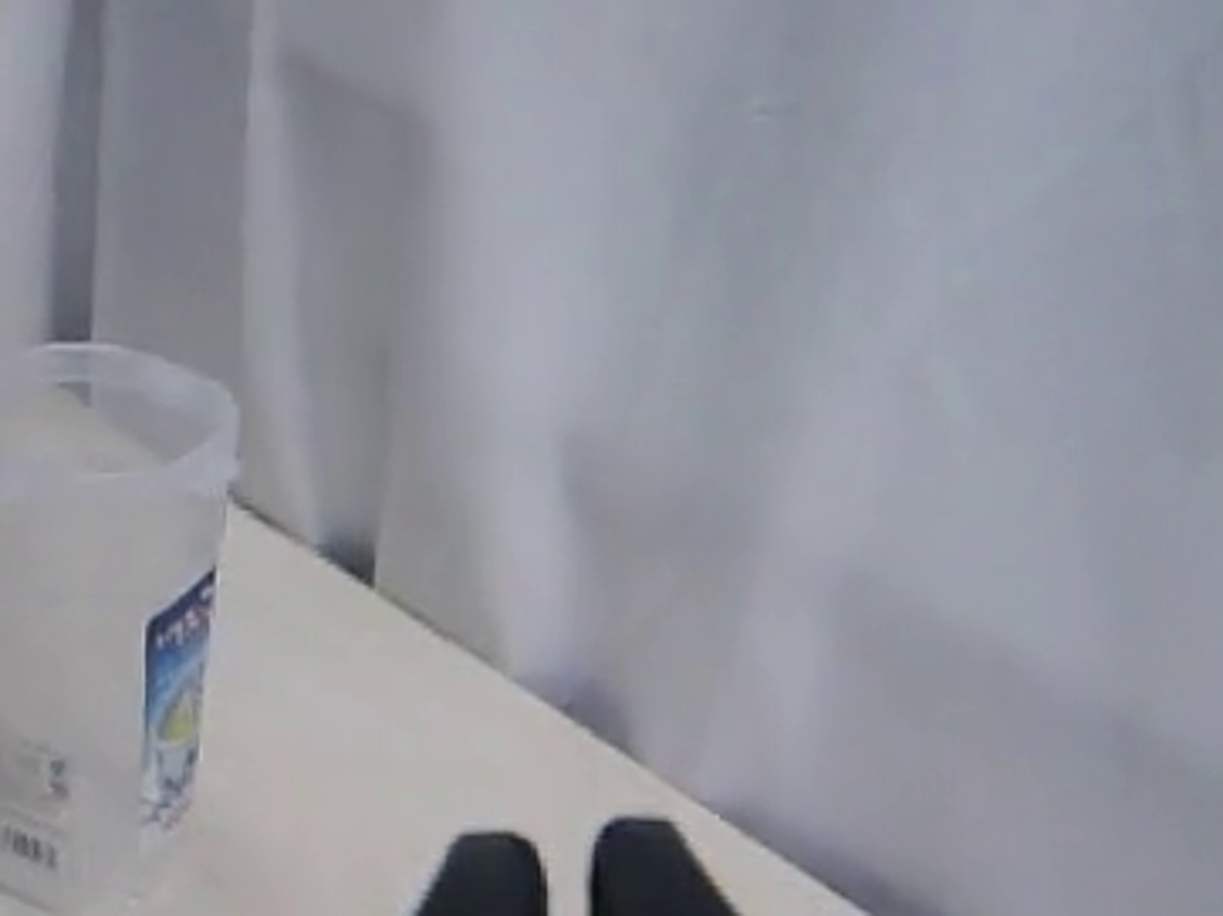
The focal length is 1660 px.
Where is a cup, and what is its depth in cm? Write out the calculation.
Location: (92, 454)
Opposite edges: (89, 346), (89, 904)
Apparent span = 904 - 346 = 558 px
True span ≈ 18.4 cm
Distance from the camera = focal length * true span / apparent span = 1660 * 18.4 / 558 = 54.7 cm
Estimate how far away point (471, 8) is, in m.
0.610
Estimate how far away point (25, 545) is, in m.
0.478
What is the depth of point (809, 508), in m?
0.585
